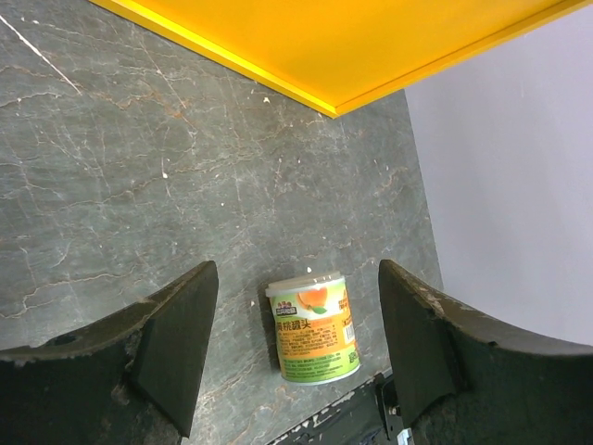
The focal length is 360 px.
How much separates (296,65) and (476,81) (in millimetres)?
556

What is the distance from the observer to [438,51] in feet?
1.369

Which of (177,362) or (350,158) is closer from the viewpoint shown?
(177,362)

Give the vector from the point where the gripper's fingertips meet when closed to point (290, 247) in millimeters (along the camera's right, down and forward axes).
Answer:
(-10, 10, 251)

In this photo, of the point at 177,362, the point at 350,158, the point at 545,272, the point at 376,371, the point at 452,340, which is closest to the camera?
the point at 452,340

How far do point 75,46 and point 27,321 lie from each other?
0.191 metres

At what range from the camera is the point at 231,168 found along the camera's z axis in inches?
13.99

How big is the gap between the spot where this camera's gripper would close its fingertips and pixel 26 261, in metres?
0.170

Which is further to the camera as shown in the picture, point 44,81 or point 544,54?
point 544,54

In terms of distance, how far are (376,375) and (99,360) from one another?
0.478 metres

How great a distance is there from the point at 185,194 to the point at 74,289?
11.4 centimetres

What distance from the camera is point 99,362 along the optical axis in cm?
6.4

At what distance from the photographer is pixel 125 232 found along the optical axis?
259mm

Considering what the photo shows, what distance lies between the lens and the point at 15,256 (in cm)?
20.6

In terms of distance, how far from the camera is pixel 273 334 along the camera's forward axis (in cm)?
35.3

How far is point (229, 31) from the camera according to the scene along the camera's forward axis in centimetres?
34.0

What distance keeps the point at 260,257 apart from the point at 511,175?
62.1cm

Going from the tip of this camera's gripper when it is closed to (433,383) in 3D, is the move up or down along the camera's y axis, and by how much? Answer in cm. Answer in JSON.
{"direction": "down", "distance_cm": 2.0}

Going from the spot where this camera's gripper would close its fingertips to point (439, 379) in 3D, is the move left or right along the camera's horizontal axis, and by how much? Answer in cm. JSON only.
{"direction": "right", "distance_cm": 3.4}

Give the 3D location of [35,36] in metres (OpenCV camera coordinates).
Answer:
(-0.178, -0.124, 0.239)

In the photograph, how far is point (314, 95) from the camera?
47.7cm

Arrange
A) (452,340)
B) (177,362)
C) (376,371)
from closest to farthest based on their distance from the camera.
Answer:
1. (452,340)
2. (177,362)
3. (376,371)

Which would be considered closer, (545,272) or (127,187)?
(127,187)

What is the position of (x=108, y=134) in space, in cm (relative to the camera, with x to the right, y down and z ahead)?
(-14.2, -6.4, 26.4)

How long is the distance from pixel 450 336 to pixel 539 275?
771 mm

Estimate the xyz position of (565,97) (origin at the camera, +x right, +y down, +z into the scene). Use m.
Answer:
(0.507, -0.239, 0.688)

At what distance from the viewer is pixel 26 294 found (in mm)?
206
